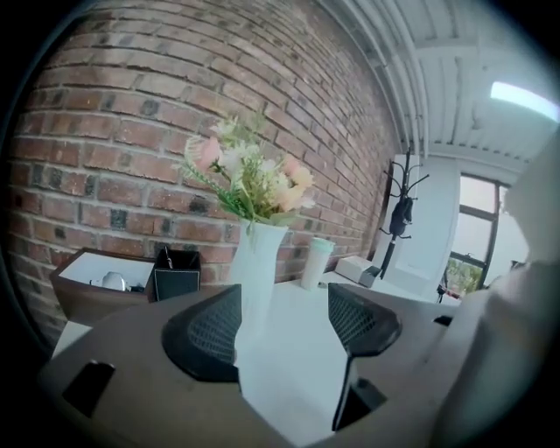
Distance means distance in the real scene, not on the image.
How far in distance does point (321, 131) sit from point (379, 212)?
3.728 ft

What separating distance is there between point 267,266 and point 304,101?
1.698 ft

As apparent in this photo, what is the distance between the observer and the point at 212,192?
27.8 centimetres

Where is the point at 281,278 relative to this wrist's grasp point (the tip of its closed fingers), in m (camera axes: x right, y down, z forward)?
(-0.011, 0.161, 0.377)

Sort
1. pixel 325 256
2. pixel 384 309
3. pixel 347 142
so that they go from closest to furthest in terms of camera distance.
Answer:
pixel 384 309
pixel 325 256
pixel 347 142

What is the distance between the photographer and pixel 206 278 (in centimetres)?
31.2

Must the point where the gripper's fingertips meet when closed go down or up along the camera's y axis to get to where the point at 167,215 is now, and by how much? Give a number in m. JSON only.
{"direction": "up", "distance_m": 0.069}

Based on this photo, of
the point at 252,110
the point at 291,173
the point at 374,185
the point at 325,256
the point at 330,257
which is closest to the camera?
the point at 291,173

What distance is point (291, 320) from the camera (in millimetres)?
293

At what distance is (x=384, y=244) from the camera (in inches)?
44.87

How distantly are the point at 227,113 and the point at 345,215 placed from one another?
27.01 inches

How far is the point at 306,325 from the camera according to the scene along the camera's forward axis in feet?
0.940

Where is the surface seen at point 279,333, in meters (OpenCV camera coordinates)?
(-0.006, 0.248, 0.244)

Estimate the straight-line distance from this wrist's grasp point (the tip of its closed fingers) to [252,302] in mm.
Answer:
133

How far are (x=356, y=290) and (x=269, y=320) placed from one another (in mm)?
296

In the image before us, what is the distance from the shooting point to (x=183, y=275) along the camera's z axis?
0.646ft

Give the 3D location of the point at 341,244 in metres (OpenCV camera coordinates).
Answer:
(0.358, 0.129, 0.750)

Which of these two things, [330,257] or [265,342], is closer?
[265,342]

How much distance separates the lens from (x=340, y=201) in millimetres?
625

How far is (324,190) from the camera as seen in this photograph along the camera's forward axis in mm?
519

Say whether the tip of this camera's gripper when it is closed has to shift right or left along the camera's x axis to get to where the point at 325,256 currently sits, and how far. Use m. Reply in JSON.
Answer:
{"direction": "right", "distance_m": 0.142}

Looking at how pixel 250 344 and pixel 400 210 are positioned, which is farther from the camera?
pixel 400 210

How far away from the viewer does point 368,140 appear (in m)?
0.714

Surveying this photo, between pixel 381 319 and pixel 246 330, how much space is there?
26.4 centimetres

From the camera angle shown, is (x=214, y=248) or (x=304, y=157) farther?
(x=304, y=157)

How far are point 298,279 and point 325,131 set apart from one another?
0.633 metres

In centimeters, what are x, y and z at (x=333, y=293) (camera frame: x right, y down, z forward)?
(3.7, 5.0, 8.4)
